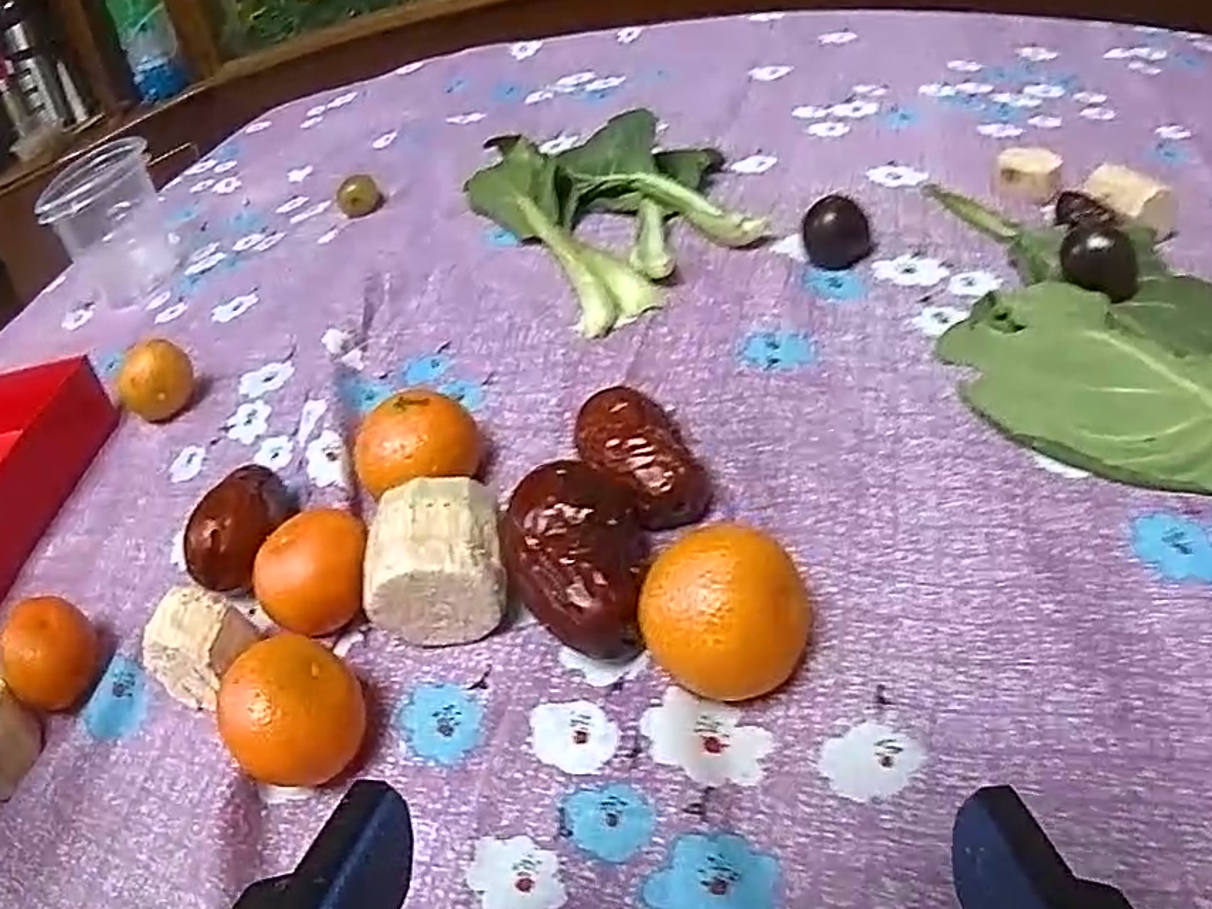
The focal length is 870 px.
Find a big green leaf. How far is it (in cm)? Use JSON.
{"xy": [1073, 385], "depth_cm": 23.1}
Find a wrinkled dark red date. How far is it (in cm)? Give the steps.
Location: (577, 550)
Endpoints: (575, 461), (575, 650)
Size in pixels = 650 - 461 = 189 px
Actual size: about 4.5 cm
Distance = focal length * actual size / size in pixels = 870 * 4.5 / 189 = 20.7 cm
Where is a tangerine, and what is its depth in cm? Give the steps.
Location: (727, 601)
Endpoints: (664, 550), (789, 675)
Size in pixels = sqrt((789 - 664)^2 + (675 - 550)^2) = 177 px
Actual size: about 3.6 cm
Distance = focal length * actual size / size in pixels = 870 * 3.6 / 177 = 17.7 cm
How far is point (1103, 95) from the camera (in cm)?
41.8
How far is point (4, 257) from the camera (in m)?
1.342
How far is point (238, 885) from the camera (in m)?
0.168
